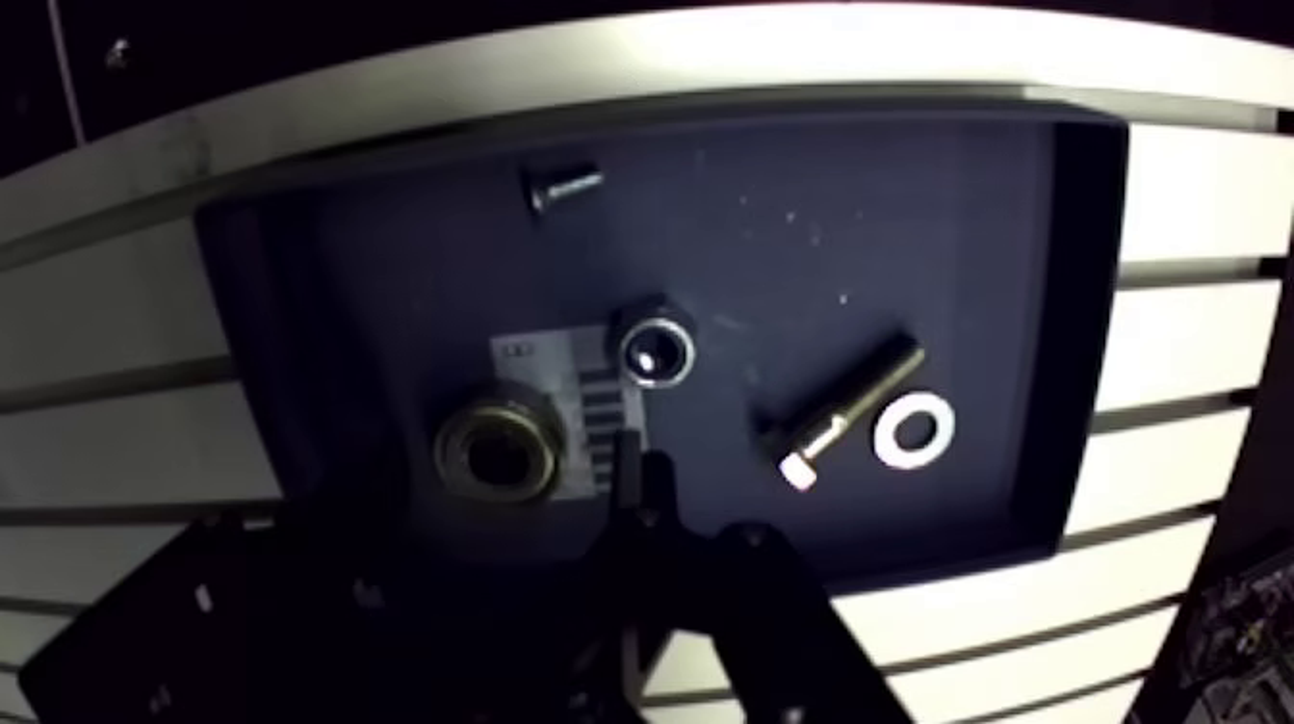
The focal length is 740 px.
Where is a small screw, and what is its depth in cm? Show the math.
Pixel: (555, 189)
Edge pixels: (530, 201), (596, 168)
Span in the image = √((596 − 530)² + (201 − 168)²) = 74 px
True span ≈ 1.6 cm
Depth = focal length × true span / span in the image = 740 × 1.6 / 74 = 16.0 cm
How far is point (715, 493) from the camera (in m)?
0.202
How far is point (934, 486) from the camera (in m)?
0.203
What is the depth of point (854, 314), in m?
0.178
